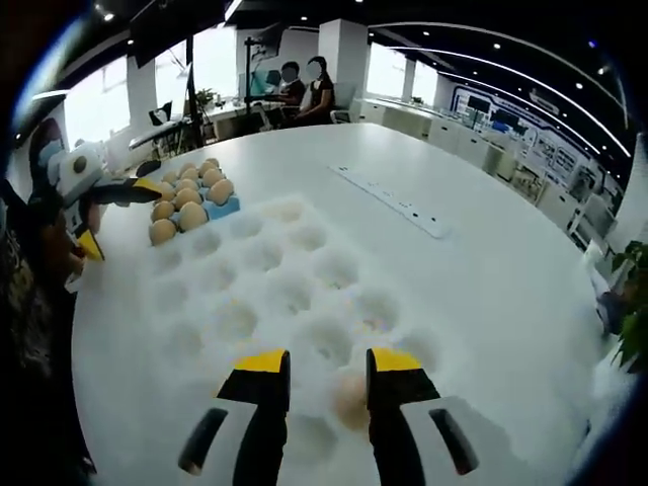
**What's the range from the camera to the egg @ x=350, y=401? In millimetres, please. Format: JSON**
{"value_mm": 112}

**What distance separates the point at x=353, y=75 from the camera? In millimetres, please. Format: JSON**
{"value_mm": 3175}

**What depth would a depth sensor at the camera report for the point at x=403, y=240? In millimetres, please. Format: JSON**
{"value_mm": 283}

